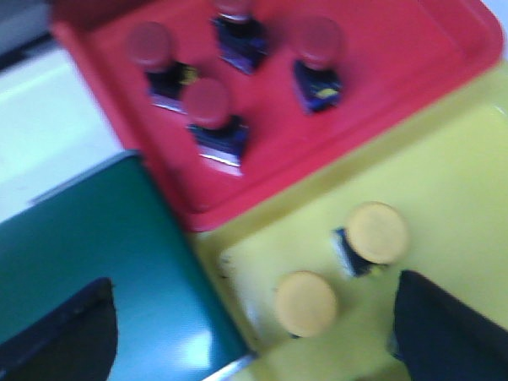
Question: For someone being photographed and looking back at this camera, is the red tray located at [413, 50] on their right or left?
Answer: left

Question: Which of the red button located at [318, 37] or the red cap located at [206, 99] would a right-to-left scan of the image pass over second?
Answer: the red cap

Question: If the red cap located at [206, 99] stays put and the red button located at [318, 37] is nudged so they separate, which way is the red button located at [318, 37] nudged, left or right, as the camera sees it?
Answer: right

